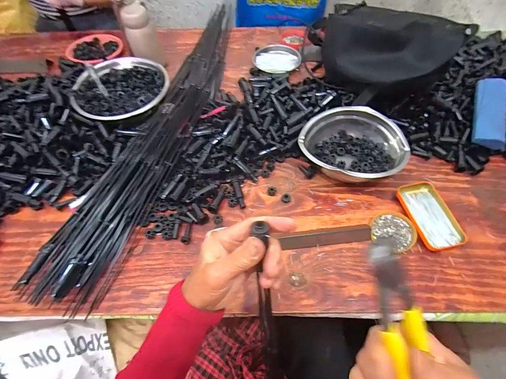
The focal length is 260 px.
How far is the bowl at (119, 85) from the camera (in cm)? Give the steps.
Endpoints: (69, 102), (168, 75)
Actual size ≈ 25.1 cm
Apparent size = √((168 − 69)² + (102 − 75)²) = 103 px
Distance from the camera = focal length × actual size ÷ apparent size = 260 × 25.1 ÷ 103 = 63.4 cm
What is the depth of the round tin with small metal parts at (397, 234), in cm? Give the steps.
Endpoints: (370, 233), (417, 233)
Actual size ≈ 8.9 cm
Apparent size = 417 − 370 = 47 px
Distance from the camera = focal length × actual size ÷ apparent size = 260 × 8.9 ÷ 47 = 49.2 cm
